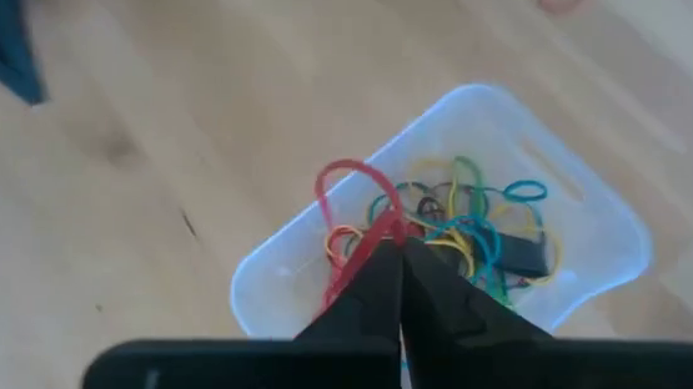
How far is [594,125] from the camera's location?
0.312 meters

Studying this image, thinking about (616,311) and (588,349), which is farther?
(616,311)

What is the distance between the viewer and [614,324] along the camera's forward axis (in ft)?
0.895

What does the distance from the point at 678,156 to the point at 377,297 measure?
34.0cm

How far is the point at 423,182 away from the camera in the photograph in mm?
307

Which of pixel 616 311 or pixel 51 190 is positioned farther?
pixel 51 190

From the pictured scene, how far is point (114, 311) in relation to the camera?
0.295 metres

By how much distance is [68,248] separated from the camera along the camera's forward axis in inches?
12.19

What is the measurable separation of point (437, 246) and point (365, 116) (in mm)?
125

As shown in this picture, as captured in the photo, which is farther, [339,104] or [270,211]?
[339,104]

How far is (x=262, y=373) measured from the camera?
34 mm

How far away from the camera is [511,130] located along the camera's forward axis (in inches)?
12.43

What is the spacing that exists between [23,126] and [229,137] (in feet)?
0.581

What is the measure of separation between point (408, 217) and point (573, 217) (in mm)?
122

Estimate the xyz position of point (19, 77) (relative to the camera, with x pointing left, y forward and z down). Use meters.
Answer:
(0.277, 0.345, -0.099)

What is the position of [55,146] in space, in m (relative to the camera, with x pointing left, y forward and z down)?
(0.239, 0.333, -0.039)

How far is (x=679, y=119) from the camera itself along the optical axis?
12.18 inches

